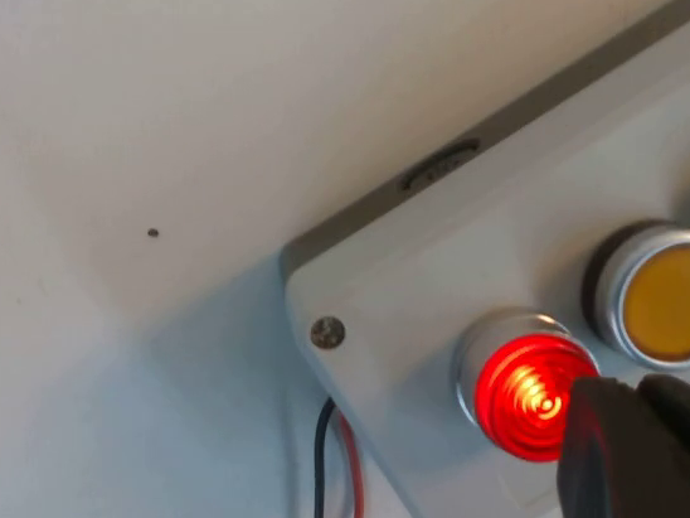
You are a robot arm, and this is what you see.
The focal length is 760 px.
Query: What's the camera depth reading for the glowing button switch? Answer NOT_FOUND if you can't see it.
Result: About 6.2 inches
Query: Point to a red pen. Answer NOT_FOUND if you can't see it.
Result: NOT_FOUND
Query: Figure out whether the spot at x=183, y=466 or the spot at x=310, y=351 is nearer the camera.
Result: The spot at x=310, y=351
